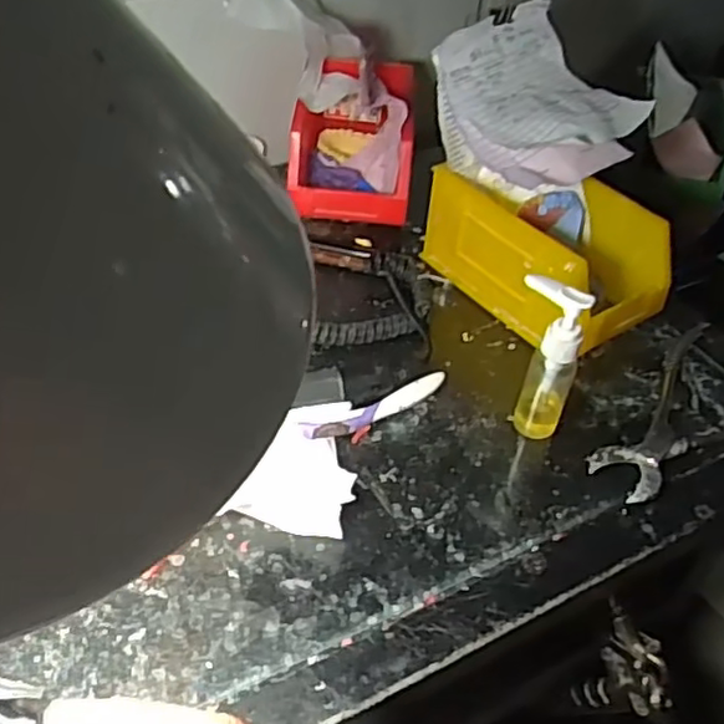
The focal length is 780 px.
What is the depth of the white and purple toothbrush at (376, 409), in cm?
52.4
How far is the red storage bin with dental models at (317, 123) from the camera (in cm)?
69.5
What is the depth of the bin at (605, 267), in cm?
61.0
